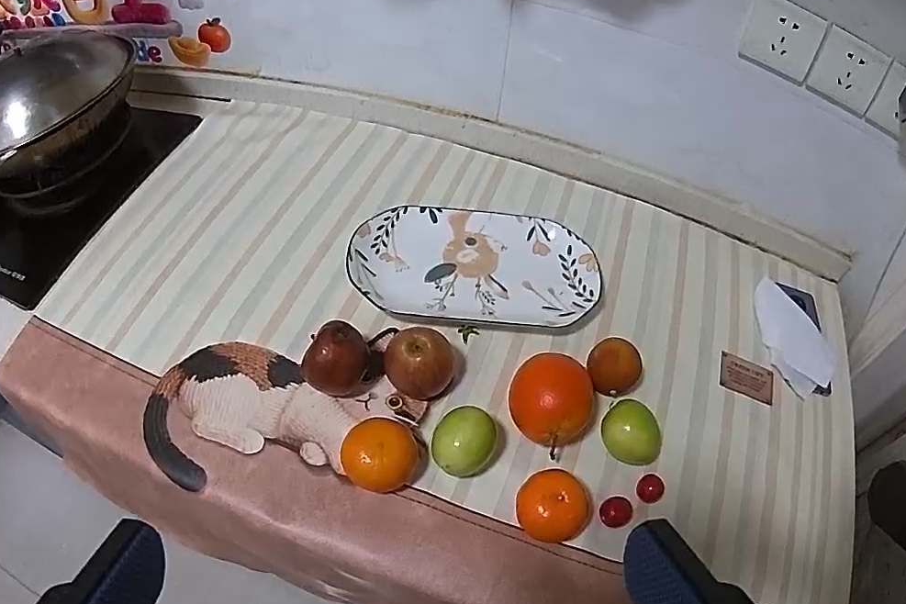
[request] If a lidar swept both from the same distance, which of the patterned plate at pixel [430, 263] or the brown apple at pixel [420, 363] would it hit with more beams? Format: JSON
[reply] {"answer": "the patterned plate"}
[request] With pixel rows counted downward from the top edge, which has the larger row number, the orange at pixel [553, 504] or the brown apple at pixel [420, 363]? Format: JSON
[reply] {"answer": "the orange"}
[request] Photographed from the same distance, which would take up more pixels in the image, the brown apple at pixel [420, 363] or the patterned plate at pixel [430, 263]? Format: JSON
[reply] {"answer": "the patterned plate"}
